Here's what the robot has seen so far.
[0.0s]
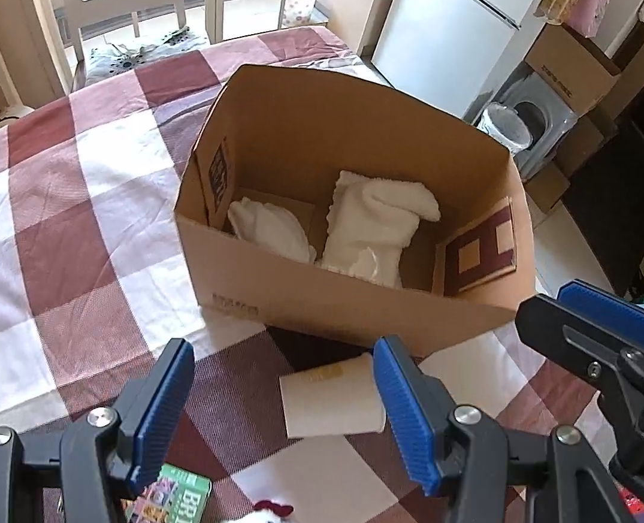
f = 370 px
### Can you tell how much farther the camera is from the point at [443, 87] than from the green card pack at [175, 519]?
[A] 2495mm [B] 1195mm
B

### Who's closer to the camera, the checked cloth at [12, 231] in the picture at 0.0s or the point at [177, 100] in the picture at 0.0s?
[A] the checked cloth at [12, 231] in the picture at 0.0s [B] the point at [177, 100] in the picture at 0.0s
A

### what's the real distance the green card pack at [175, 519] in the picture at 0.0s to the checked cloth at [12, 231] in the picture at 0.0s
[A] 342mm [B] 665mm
A

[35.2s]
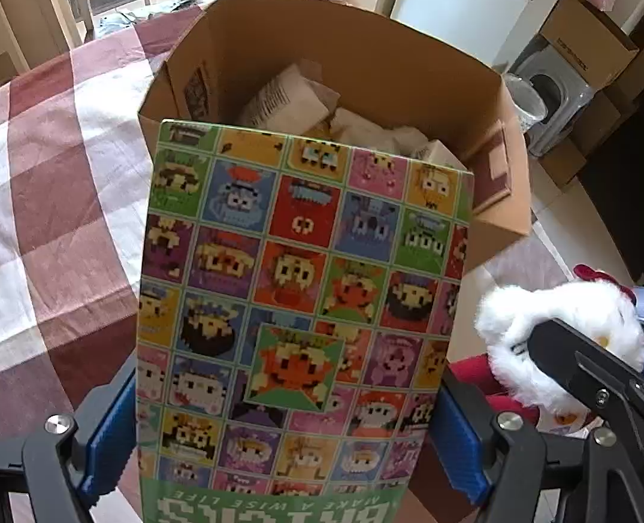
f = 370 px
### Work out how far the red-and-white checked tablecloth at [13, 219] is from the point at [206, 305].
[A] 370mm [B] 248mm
A

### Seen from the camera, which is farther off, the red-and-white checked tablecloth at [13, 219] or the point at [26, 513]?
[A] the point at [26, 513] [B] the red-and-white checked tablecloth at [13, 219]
B

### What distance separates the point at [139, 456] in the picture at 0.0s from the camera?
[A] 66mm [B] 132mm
A

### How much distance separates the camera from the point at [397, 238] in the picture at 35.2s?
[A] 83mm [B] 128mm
A

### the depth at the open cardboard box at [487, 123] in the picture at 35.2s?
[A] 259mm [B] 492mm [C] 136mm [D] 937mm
A

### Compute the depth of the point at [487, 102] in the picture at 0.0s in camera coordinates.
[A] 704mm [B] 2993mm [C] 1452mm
C

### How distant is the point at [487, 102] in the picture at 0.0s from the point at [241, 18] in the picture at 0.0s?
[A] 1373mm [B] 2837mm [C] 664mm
A

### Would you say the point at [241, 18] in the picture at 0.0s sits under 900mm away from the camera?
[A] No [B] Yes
A

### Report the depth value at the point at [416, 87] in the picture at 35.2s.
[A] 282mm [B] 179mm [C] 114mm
A

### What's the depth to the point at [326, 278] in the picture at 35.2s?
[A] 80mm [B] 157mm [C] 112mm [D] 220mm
A

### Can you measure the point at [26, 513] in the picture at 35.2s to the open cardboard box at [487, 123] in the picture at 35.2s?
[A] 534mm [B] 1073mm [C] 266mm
A

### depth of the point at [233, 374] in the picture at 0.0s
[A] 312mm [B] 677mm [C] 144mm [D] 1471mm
A

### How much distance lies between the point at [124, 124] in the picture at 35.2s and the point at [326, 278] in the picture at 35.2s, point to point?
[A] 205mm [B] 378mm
B

